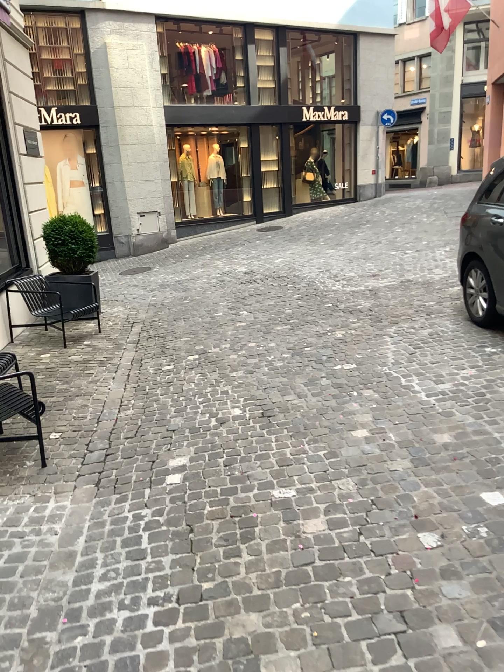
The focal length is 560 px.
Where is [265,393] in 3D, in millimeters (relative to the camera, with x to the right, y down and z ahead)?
(105, 478, 4094)

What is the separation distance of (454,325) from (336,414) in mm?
1979

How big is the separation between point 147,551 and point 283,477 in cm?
80

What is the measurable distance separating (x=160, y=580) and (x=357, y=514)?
90cm

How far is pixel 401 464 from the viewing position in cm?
287

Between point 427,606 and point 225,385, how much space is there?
2.61m

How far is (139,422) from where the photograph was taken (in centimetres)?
386

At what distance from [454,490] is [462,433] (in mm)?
604

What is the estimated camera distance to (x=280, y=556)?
228 cm

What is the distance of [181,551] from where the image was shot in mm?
2400

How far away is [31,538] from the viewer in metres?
2.62

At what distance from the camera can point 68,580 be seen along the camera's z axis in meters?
2.30

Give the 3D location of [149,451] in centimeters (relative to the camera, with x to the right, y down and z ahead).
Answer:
(-62, 75, 340)

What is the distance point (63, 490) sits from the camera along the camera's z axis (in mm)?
3027

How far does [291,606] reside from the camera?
2.01 metres

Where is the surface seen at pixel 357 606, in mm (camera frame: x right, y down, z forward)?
(376, 983, 1975)

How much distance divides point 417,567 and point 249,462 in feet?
3.87

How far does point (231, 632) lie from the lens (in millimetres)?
1924
